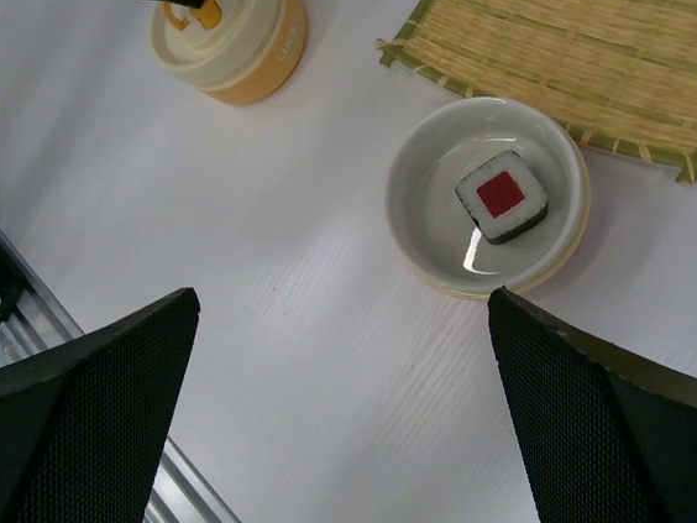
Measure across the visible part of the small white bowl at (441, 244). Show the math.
Actual span ≈ 11.0 cm
Edges: (386, 197), (588, 197)
Span in pixels = 588 - 386 = 202 px
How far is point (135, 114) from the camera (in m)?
0.478
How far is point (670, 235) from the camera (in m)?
0.268
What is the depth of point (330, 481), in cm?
33.3
